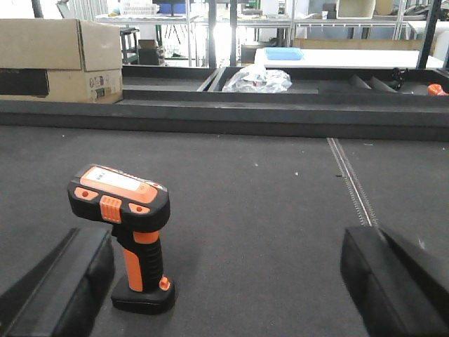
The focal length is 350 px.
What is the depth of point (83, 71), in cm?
98.1
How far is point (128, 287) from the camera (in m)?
0.442
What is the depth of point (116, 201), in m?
0.362
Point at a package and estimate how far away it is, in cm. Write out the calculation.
Location: (66, 60)
Edge pixels: (61, 20), (61, 100)
Size in the image = 100 - 20 = 80 px
Actual size ≈ 22.2 cm
Distance from the camera = focal length × actual size / size in the image = 350 × 22.2 / 80 = 97.1 cm
